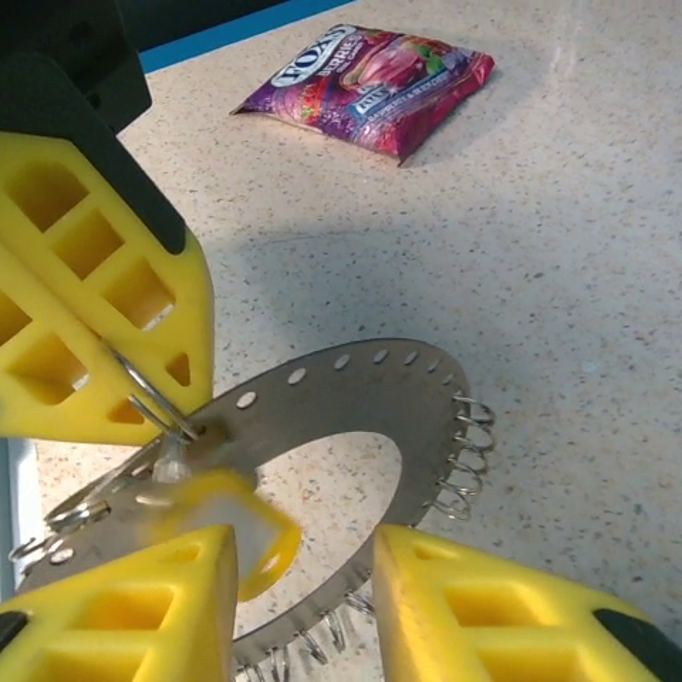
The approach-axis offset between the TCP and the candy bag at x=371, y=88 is thirty-seven centimetres.
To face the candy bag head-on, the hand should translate five centimetres to the right and six centimetres up.
